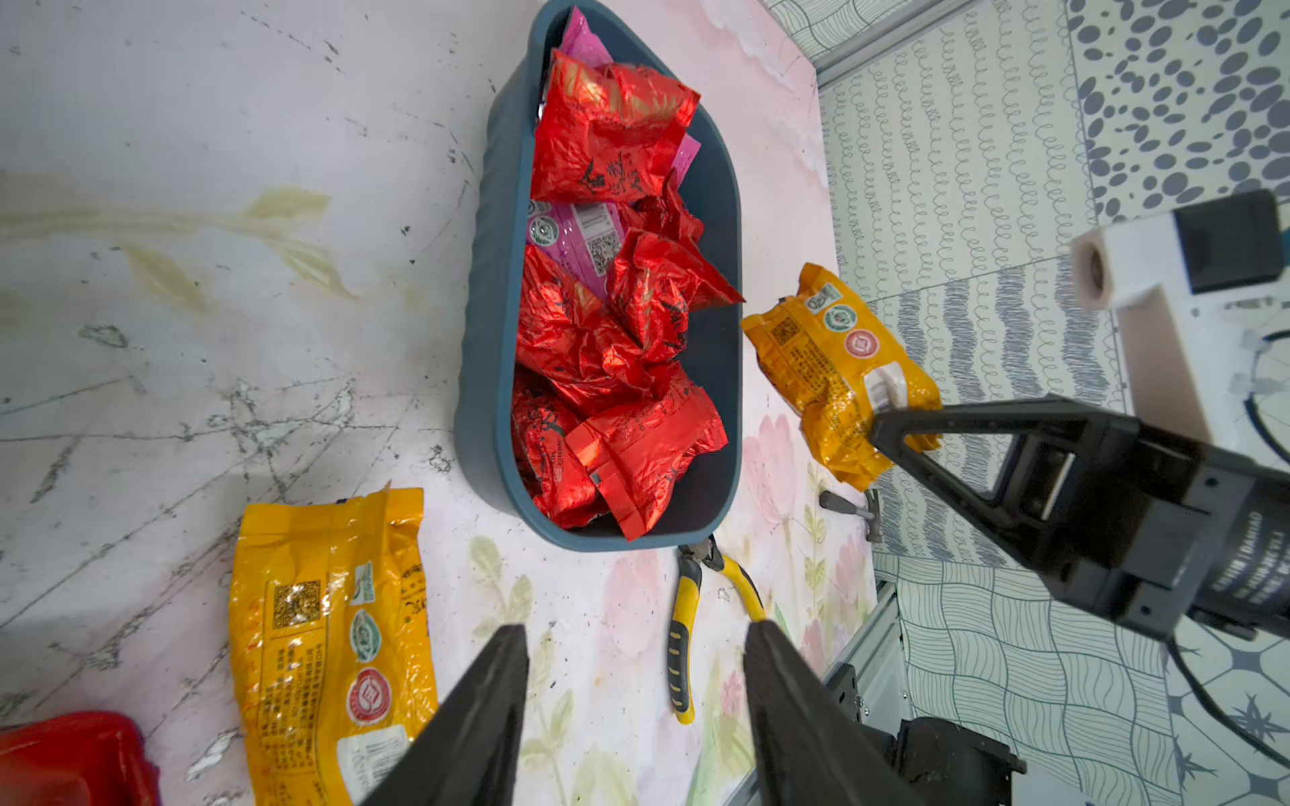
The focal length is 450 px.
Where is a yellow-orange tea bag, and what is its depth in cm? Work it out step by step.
Pixel: (830, 377)
Edge pixels: (796, 413), (889, 330)
Size in pixels = √((889 - 796)² + (413 - 330)²) = 125 px
Actual size ≈ 6.3 cm
Depth = focal length × actual size / size in pixels = 450 × 6.3 / 125 = 22.7 cm
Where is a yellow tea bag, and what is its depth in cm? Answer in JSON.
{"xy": [328, 629], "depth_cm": 14.9}
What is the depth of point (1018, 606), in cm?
56.8
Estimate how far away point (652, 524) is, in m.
0.202
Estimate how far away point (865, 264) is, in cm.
67.8
